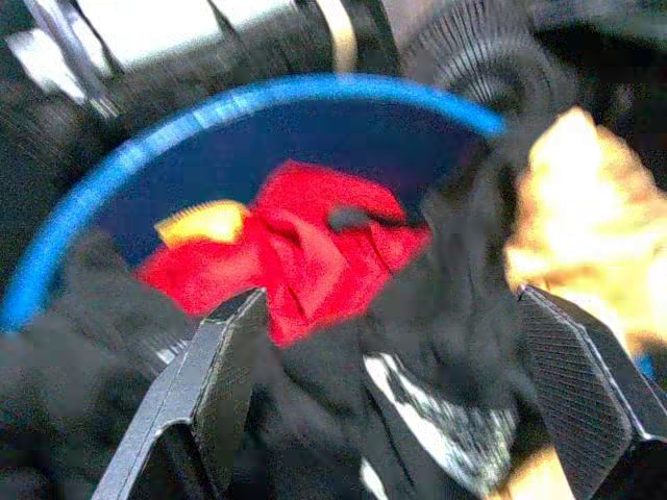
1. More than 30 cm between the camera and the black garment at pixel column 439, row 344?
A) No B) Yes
A
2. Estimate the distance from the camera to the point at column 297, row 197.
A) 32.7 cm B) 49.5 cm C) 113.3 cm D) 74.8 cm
A
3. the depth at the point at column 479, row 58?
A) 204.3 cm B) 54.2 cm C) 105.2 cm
B
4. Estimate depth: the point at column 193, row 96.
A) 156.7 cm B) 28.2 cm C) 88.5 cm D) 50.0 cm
B
